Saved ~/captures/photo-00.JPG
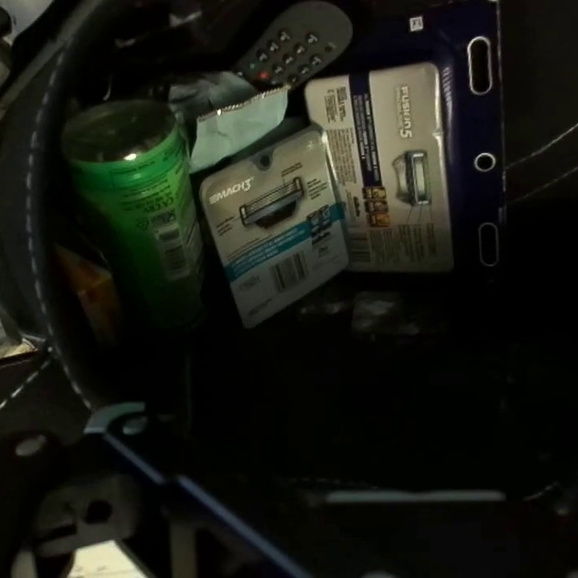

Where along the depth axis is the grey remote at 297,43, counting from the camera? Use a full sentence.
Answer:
The distance between the lens and the grey remote at 297,43 is 35.5 centimeters.
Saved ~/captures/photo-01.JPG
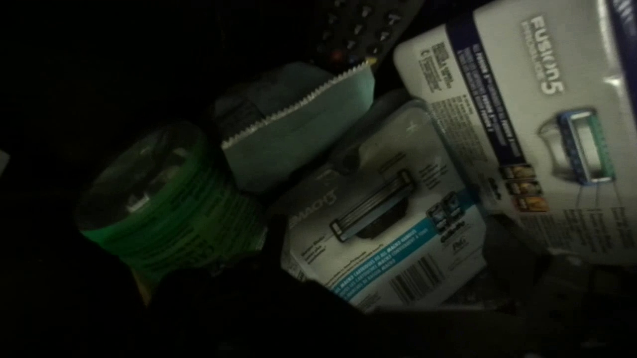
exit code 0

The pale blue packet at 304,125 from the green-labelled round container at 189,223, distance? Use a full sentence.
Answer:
The direct distance between the pale blue packet at 304,125 and the green-labelled round container at 189,223 works out to 6.7 centimeters.
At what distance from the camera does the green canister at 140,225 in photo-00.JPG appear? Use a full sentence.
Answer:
The green canister at 140,225 in photo-00.JPG is at a depth of 33.8 centimeters.
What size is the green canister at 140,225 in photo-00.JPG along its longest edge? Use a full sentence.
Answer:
The longest measurement of the green canister at 140,225 in photo-00.JPG is around 15.4 centimeters.
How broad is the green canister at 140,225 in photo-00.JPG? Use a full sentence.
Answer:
To grasp the green canister at 140,225 in photo-00.JPG, the gripper must open about 6.6 centimeters.
